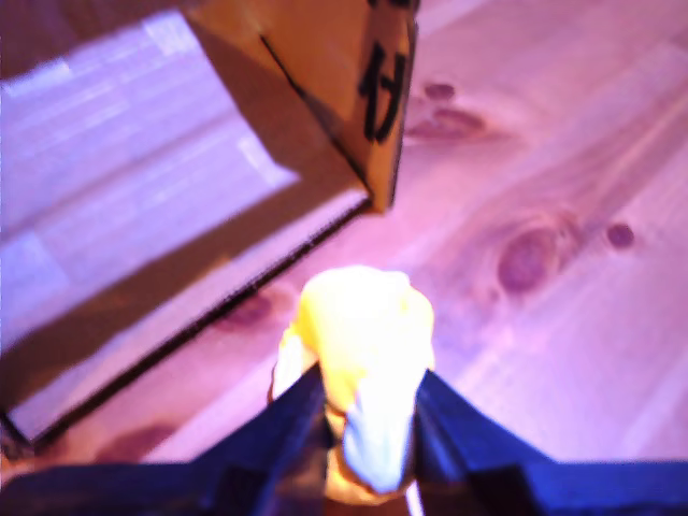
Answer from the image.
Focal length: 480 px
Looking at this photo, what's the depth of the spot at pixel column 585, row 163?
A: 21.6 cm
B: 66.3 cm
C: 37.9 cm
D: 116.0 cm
A
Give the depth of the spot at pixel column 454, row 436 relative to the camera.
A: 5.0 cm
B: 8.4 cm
B
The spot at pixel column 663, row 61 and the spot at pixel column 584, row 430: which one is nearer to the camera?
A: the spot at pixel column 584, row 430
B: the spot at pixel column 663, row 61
A
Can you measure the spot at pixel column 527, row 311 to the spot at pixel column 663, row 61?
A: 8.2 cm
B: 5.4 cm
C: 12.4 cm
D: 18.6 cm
D
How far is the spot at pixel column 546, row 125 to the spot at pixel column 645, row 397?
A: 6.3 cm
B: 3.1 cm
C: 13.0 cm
C
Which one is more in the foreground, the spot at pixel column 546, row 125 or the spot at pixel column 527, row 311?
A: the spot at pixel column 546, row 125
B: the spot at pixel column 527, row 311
B
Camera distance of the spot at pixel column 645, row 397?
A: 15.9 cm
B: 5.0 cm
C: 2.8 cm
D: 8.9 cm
A
